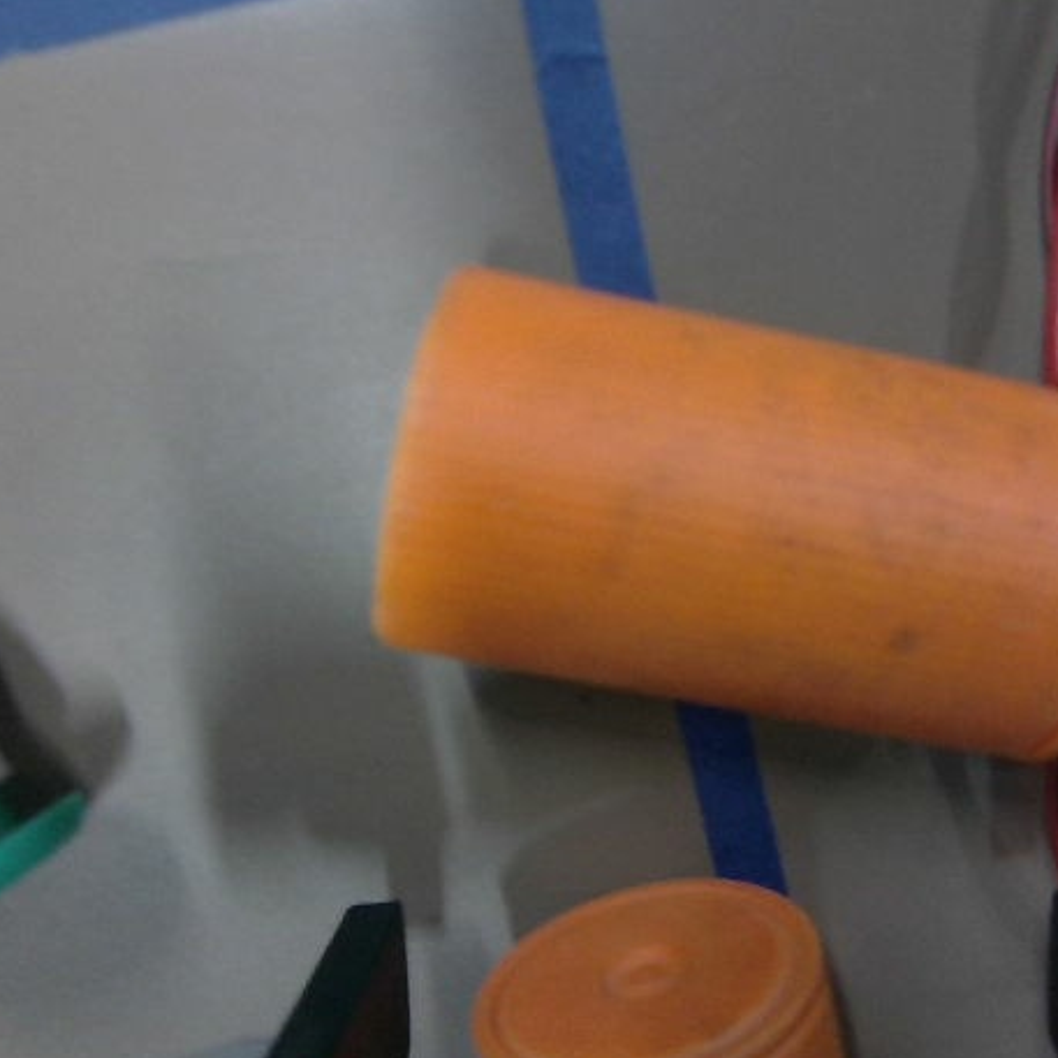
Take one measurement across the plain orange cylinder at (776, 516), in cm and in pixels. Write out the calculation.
Actual size ~ 4.3 cm
Opposite edges: (737, 706), (813, 339)
Size in pixels = sqrt((813 - 737)**2 + (706 - 339)**2) = 375 px
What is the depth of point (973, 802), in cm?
16.9
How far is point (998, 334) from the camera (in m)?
0.158
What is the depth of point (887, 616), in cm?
11.3
